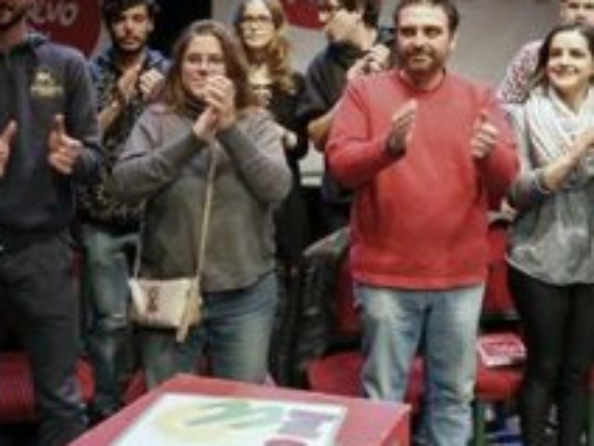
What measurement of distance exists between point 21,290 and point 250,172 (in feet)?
2.09

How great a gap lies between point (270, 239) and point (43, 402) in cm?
71

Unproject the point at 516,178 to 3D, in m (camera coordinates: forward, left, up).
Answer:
(2.92, -0.60, 0.12)

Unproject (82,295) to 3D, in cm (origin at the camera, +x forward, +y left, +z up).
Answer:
(341, 64, -22)

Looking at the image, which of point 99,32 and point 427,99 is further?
point 99,32

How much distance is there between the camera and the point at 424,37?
2.83 m

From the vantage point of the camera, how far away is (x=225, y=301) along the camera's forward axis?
2.91 metres

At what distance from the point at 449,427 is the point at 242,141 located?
38.8 inches

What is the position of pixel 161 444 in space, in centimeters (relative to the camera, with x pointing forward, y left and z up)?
(199, 24, -40)

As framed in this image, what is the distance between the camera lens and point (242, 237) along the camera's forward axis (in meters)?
2.86

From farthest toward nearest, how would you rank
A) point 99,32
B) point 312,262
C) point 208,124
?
1. point 99,32
2. point 312,262
3. point 208,124

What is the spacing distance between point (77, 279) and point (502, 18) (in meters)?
2.55

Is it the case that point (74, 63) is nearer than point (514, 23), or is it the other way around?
point (74, 63)

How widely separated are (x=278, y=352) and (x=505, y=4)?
2235mm

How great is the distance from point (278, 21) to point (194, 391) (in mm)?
1544

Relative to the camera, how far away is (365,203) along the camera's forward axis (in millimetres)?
2929

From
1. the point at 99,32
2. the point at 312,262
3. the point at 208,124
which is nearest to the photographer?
the point at 208,124

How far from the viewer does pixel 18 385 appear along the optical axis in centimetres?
321

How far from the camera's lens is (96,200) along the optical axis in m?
3.14

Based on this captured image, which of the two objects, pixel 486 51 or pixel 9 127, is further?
pixel 486 51

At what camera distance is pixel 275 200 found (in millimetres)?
2844

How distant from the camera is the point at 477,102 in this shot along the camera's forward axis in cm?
293

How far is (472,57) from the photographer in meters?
4.86
